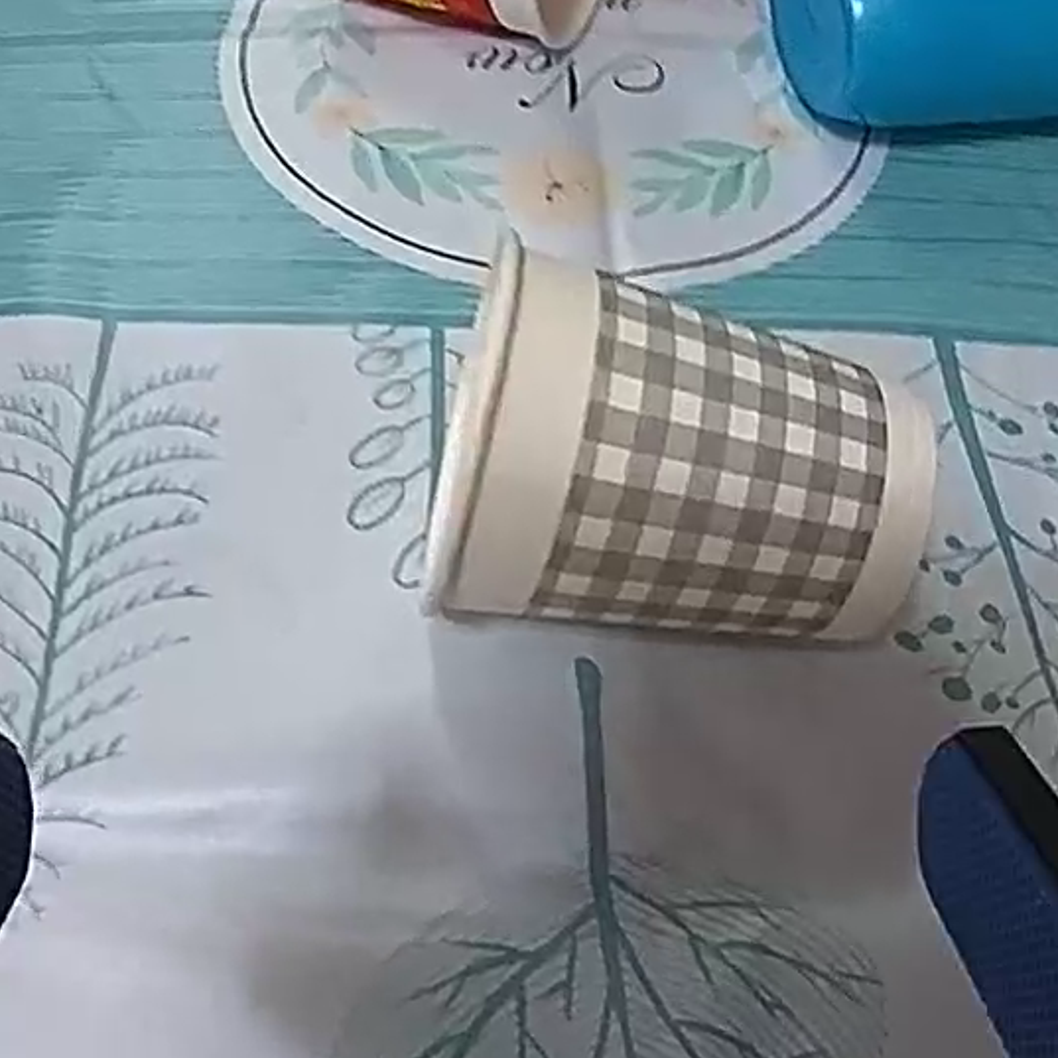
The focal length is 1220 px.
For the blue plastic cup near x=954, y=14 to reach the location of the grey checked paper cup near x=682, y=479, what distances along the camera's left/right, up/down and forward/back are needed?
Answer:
Left 3.8 in, down 4.7 in and back 4.0 in.
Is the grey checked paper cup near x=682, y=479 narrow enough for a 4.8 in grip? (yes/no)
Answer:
Yes.
